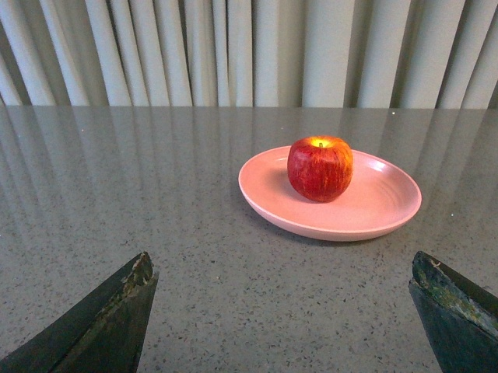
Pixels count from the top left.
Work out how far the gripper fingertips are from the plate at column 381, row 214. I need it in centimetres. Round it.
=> 26 cm
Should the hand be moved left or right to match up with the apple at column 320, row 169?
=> right
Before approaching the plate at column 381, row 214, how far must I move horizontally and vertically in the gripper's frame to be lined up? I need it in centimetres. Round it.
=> right by 13 cm, down by 12 cm
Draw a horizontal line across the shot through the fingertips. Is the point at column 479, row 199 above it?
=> yes
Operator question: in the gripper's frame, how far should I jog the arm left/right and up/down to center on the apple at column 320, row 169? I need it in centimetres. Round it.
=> right by 6 cm, down by 7 cm
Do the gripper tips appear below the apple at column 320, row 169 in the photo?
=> yes
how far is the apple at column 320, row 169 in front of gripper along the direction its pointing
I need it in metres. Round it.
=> 0.20 m
